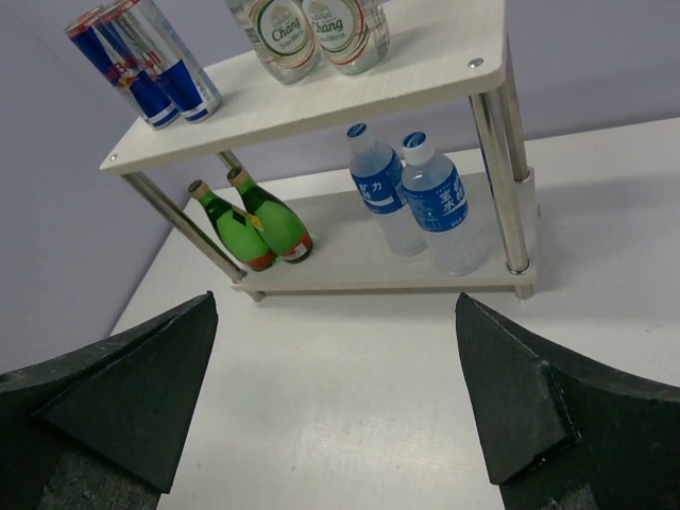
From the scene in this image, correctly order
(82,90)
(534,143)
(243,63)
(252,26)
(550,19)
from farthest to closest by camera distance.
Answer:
(82,90)
(534,143)
(550,19)
(243,63)
(252,26)

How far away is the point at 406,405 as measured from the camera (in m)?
0.54

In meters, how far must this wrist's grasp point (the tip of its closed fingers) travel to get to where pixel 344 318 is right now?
0.53

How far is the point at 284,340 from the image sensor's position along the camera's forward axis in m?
0.69

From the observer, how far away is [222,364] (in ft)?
2.35

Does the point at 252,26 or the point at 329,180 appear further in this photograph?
the point at 329,180

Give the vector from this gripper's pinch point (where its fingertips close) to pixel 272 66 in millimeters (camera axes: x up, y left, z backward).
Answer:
(211, 73, -279)

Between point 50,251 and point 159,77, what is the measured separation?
22.51 inches

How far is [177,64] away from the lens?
440 millimetres

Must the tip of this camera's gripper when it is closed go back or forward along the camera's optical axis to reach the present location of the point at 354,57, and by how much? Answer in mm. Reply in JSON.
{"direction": "forward", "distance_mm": 231}

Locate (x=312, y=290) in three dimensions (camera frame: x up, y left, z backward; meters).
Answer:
(-0.066, 0.063, -0.731)

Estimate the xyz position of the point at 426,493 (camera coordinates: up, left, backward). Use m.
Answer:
(-0.275, -0.089, -0.473)

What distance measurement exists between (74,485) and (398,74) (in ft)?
1.19

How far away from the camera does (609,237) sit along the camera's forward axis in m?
0.57

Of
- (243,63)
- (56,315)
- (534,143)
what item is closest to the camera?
(243,63)

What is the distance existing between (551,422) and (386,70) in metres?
0.36

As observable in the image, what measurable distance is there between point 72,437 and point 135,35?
44.8 cm

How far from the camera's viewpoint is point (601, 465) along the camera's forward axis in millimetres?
61

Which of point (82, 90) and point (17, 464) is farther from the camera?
point (82, 90)

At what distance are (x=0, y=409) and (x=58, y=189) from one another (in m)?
0.96

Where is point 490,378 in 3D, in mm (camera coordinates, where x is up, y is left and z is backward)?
(-33, -37, -109)

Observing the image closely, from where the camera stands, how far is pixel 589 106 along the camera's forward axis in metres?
0.68

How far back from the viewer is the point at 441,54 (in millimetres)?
356

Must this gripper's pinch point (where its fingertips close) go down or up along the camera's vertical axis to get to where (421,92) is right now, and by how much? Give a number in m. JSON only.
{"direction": "up", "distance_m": 0.149}

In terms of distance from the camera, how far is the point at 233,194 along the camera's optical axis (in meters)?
1.04

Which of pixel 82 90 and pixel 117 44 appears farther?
pixel 82 90

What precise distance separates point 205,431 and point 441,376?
0.38 meters
